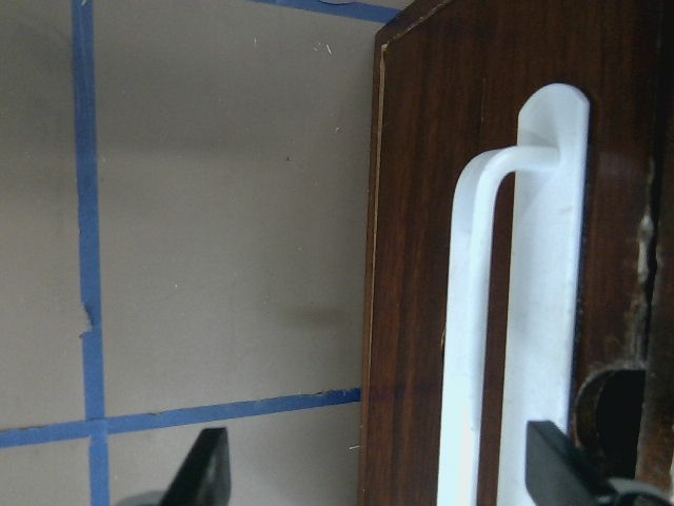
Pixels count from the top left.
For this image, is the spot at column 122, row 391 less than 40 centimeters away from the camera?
Yes
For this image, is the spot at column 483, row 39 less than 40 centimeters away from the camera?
Yes
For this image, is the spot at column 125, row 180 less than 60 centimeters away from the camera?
Yes
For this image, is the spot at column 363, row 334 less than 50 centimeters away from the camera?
Yes
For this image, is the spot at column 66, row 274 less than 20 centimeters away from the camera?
No
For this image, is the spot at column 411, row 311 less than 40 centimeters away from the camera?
Yes
